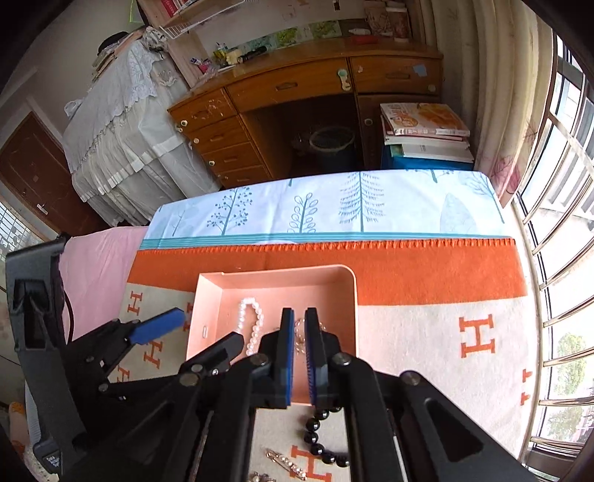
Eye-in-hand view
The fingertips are 11.2 cm off the tabletop.
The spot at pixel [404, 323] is 0.0 cm above the tabletop.
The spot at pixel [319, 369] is 15.5 cm above the tabletop.
